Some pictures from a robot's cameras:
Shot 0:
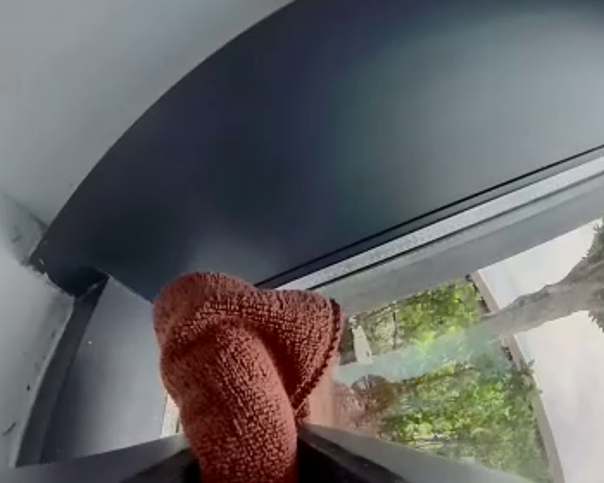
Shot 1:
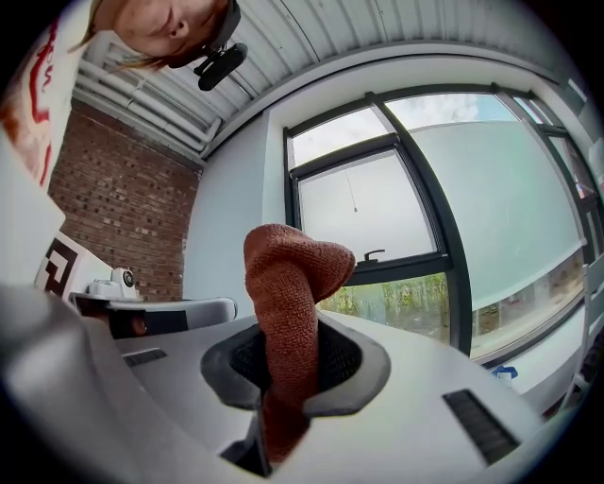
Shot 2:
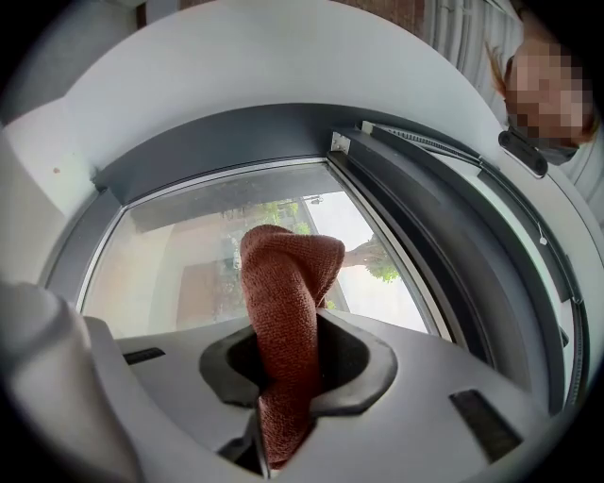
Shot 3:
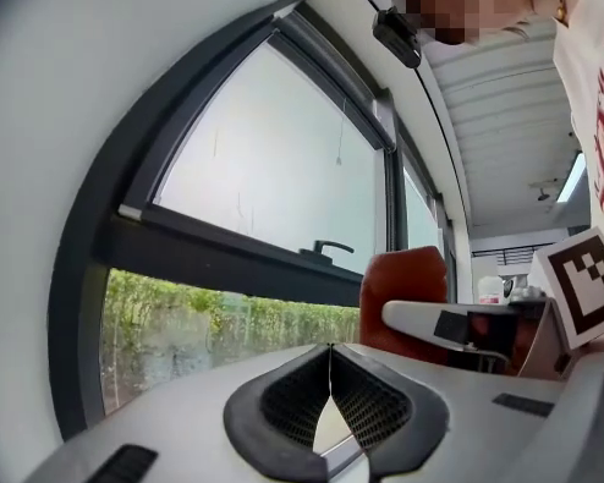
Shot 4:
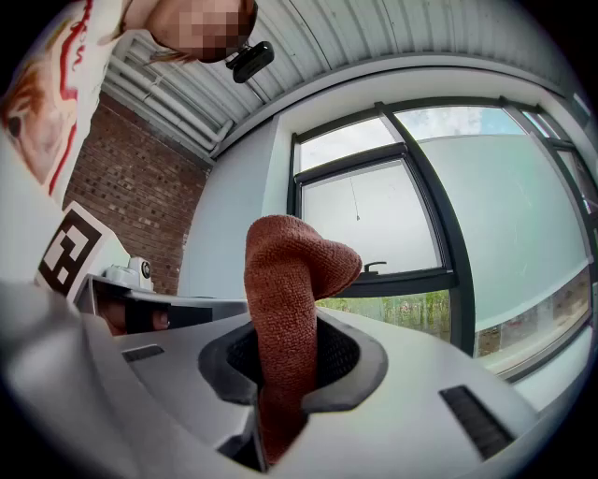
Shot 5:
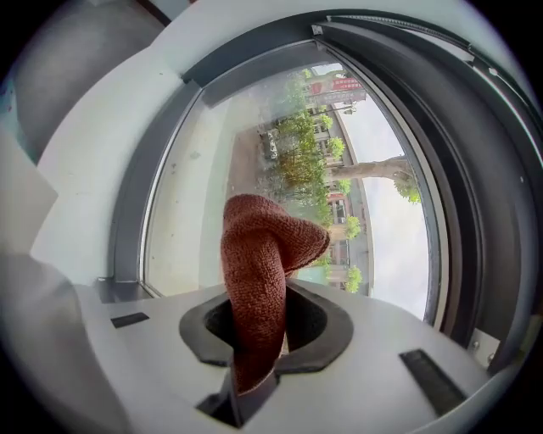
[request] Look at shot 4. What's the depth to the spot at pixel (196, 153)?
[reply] I'd estimate 142.7 centimetres.
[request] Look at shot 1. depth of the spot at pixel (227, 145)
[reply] I'd say 134.7 centimetres.
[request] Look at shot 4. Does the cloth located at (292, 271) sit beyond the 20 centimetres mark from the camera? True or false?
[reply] false
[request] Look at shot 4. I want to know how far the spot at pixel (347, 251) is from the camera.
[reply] About 9.2 centimetres from the camera.
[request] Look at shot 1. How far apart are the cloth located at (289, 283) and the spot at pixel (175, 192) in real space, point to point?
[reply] About 184.7 centimetres.
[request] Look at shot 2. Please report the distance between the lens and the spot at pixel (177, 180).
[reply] About 25.4 centimetres from the camera.
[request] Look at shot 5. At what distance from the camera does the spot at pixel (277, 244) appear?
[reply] It's roughly 8.2 centimetres from the lens.
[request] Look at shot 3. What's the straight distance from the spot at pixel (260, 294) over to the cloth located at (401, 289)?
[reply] About 27.0 centimetres, straight-line.
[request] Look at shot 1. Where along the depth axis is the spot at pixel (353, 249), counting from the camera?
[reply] It's roughly 83.8 centimetres from the lens.
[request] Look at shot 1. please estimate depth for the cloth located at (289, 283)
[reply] Looks like 7.6 centimetres.
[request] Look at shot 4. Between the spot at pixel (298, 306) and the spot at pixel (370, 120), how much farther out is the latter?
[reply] I'd say 98.2 centimetres.
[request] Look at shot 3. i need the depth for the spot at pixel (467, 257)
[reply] Around 232.9 centimetres.
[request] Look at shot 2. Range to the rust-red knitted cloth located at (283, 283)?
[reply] 7.8 centimetres.
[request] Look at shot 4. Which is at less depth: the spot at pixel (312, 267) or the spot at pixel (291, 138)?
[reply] The spot at pixel (312, 267) sits closer.
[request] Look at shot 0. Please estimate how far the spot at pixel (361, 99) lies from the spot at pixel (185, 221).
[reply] About 10.3 centimetres apart.
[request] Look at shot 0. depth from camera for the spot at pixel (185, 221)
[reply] The camera is 13.4 centimetres from the spot at pixel (185, 221).
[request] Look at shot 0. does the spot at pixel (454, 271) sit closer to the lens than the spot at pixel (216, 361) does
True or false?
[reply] false
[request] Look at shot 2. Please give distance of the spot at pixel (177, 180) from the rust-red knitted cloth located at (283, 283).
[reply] Around 36.1 centimetres, point to point.
